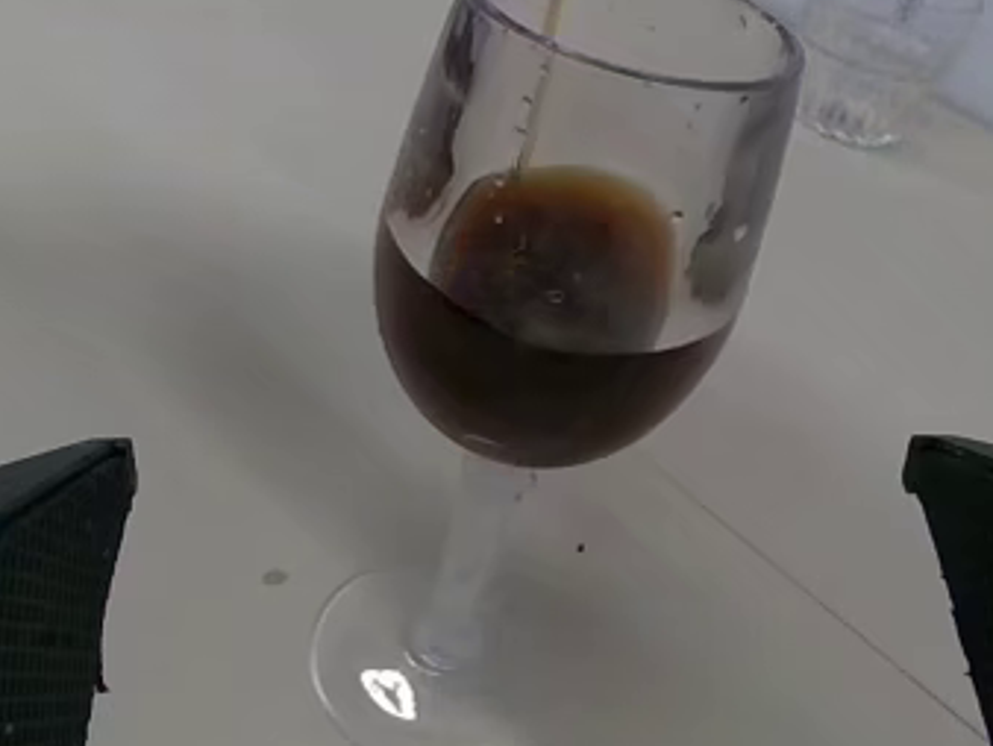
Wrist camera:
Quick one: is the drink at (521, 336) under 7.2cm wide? Yes
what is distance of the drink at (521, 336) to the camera About 19.1cm from the camera.
